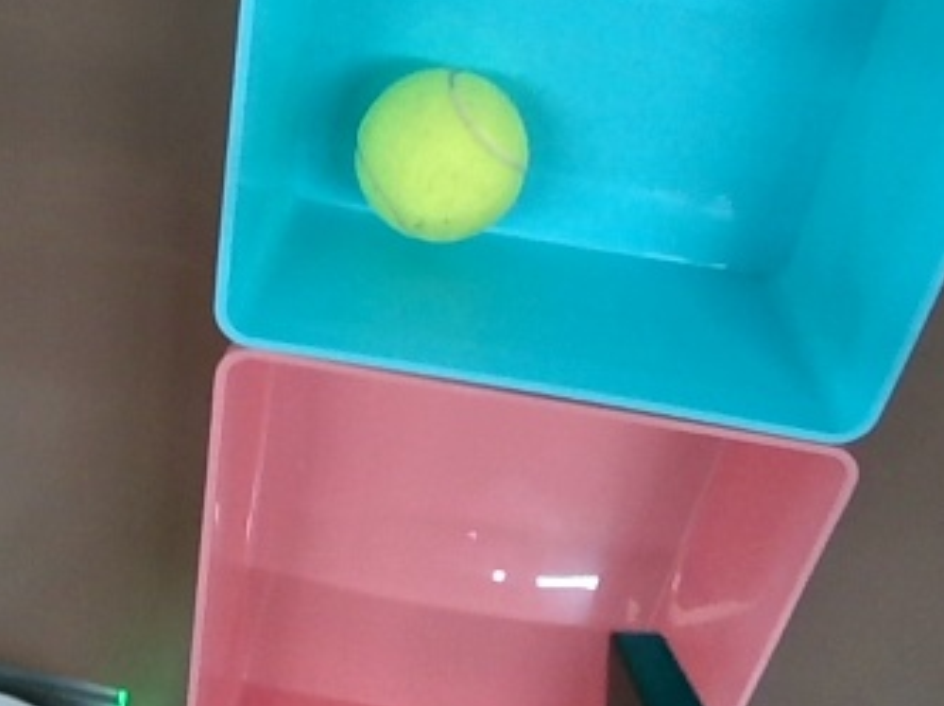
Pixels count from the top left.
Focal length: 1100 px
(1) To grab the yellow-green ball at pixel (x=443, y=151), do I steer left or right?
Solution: right
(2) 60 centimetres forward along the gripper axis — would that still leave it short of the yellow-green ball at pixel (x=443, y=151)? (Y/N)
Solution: N
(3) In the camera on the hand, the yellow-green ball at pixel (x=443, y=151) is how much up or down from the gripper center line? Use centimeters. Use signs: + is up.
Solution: +7.0
